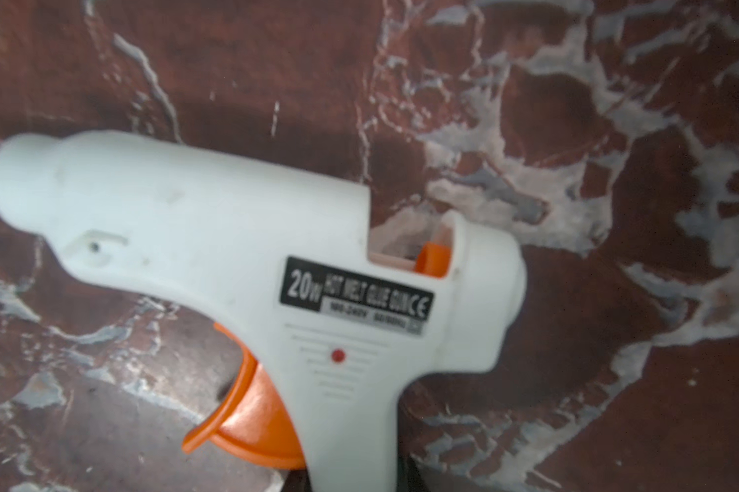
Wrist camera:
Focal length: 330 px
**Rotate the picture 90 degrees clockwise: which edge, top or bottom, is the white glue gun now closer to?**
Top.

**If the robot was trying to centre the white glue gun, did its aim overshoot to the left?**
No.

